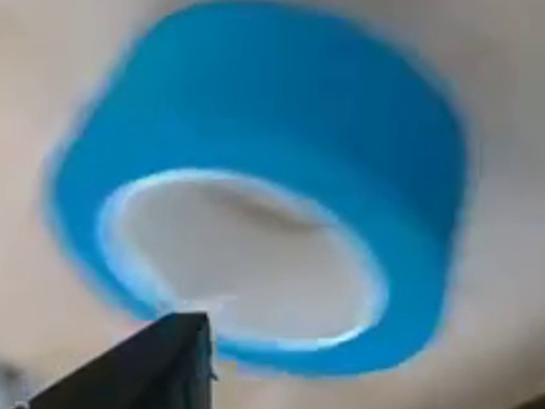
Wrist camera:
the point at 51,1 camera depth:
13.0 cm
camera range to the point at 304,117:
10.5 cm
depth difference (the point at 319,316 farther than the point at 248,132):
2.6 cm
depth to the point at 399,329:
12.5 cm
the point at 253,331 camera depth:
13.5 cm
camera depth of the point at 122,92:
11.8 cm
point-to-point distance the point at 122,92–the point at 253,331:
4.5 cm
